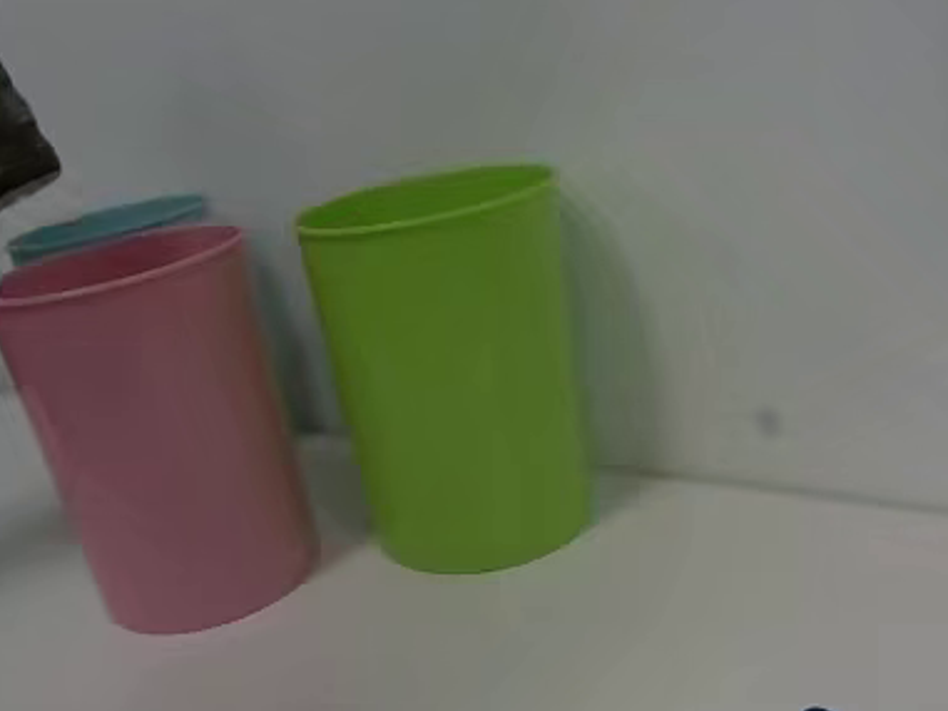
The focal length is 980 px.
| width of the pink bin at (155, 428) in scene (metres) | 0.141 |
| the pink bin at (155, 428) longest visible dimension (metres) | 0.267 |
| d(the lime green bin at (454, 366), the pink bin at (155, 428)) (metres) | 0.169 |
